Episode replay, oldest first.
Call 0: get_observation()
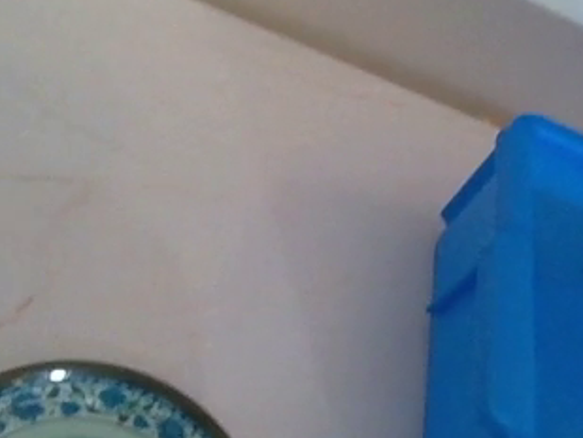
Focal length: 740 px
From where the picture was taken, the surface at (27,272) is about three hundred thirty-four millimetres away.
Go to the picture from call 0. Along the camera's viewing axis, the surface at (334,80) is four hundred sixty-nine millimetres out.
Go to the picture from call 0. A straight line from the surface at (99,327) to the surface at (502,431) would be one hundred eighty millimetres long.
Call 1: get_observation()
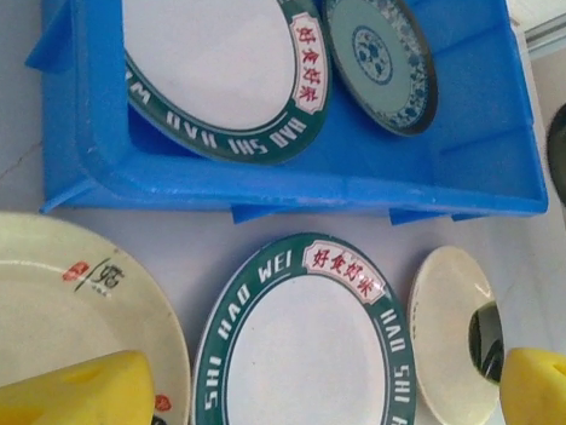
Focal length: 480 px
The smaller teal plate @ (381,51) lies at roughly four hundred nine millimetres from the camera.
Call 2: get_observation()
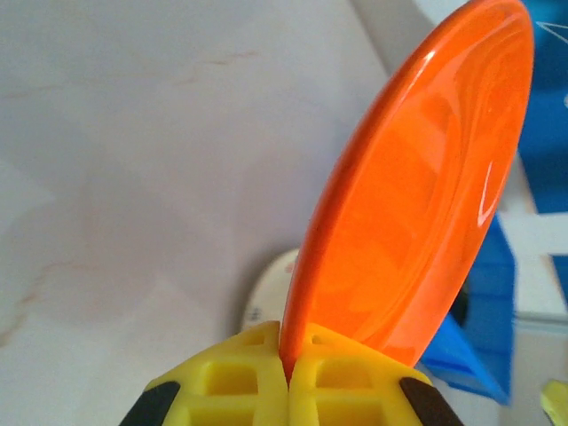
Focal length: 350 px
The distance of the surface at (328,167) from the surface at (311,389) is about three hundred forty-one millimetres.
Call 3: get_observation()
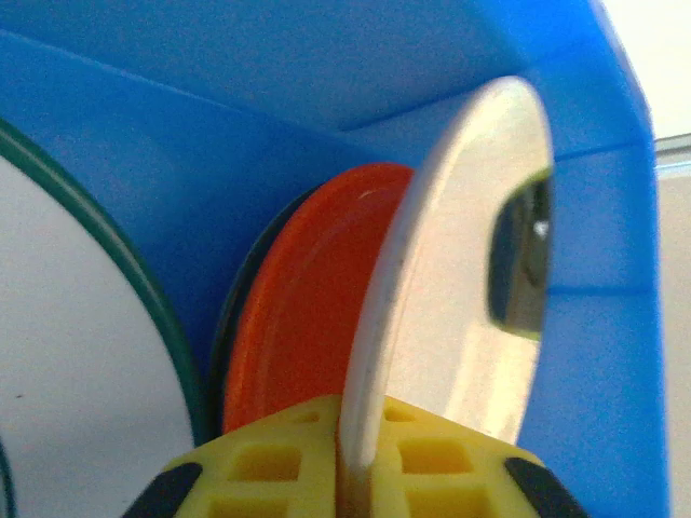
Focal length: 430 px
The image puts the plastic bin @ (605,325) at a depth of one hundred seventy-eight millimetres.
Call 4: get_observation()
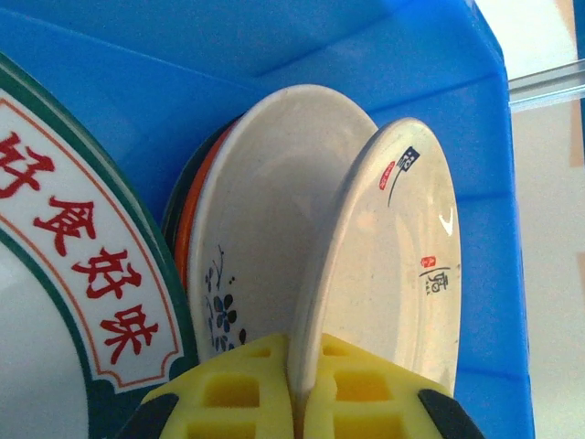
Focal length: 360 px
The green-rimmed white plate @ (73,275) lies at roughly eighty millimetres from the camera.
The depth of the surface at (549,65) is four hundred seventy millimetres.
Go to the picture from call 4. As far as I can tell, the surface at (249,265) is one hundred thirty millimetres from the camera.
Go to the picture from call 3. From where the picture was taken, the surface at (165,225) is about one hundred eleven millimetres away.
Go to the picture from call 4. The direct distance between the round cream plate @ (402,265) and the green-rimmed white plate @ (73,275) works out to one hundred twenty-eight millimetres.
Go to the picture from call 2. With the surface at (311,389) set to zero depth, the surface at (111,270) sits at one hundred fifty-three millimetres.
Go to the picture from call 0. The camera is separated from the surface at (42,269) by three hundred thirty-seven millimetres.
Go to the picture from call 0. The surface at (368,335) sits three hundred seventy-nine millimetres from the camera.
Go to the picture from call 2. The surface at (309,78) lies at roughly three hundred seventy-nine millimetres from the camera.
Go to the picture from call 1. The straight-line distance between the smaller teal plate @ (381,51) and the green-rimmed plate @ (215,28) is one hundred eighty-two millimetres.
